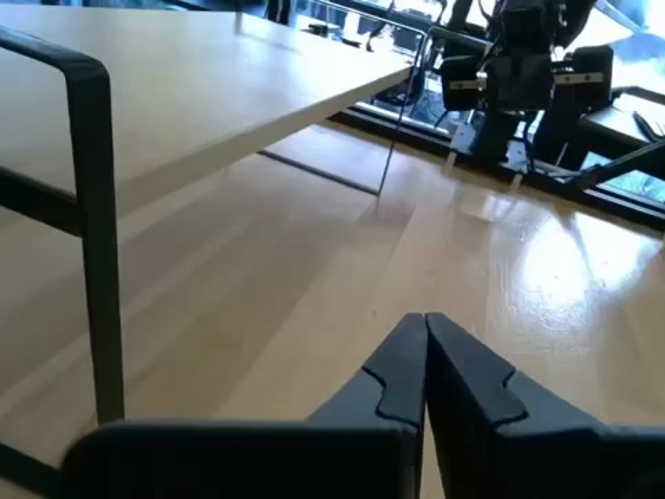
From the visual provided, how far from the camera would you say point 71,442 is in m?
0.221

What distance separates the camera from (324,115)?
0.861 feet

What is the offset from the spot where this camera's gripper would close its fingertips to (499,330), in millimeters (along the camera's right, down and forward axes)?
(116, 47, 248)

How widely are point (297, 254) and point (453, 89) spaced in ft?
0.998

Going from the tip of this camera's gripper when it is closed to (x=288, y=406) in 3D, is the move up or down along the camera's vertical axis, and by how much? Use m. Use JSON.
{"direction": "down", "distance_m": 0.070}

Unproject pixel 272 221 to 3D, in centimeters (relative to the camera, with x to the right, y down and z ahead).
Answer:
(-5.6, -2.7, 43.5)

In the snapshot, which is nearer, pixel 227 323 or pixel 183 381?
pixel 183 381

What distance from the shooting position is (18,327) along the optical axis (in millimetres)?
274

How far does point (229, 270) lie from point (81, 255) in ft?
0.334

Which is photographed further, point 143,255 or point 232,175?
point 232,175

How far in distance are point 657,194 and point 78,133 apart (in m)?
0.919

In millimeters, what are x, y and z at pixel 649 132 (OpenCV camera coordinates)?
(722, -268, 950)

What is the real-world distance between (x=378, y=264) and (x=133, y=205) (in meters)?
0.287

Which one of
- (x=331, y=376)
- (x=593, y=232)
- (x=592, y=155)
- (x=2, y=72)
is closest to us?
(x=2, y=72)

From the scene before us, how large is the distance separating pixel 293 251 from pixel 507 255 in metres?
0.235

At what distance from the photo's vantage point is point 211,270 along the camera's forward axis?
35.3cm

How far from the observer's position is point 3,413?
0.751 ft

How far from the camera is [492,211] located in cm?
56.9

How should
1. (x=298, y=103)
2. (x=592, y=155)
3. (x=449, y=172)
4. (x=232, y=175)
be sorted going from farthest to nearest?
(x=592, y=155), (x=449, y=172), (x=232, y=175), (x=298, y=103)

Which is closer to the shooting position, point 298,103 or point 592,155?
point 298,103

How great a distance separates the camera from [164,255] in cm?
35.7

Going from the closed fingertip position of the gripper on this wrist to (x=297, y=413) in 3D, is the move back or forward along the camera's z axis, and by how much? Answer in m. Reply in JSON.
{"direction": "forward", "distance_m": 0.149}

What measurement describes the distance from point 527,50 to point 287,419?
0.462m

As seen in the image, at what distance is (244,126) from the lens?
19.2 centimetres

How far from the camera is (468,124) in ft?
2.542

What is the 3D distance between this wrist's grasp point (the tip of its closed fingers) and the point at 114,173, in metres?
0.090

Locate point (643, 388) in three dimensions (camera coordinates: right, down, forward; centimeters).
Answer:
(24.4, 11.0, 32.6)
